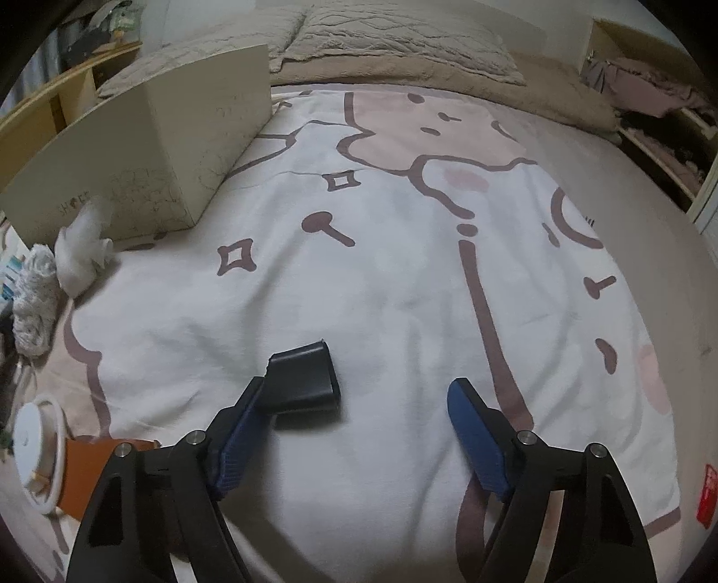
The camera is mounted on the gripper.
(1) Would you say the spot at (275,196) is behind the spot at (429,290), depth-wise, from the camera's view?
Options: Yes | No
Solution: Yes
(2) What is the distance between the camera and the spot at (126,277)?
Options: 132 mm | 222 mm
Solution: 132 mm
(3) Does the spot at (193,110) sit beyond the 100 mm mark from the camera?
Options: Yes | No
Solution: Yes
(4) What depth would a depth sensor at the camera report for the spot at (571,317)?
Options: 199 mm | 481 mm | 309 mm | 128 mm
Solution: 128 mm
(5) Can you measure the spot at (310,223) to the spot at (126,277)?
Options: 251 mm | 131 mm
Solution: 131 mm
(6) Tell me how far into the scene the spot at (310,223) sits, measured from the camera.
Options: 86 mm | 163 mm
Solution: 163 mm
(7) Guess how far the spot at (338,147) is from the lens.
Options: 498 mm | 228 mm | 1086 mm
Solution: 228 mm
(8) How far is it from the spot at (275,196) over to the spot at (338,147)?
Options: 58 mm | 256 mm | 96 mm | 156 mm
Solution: 96 mm
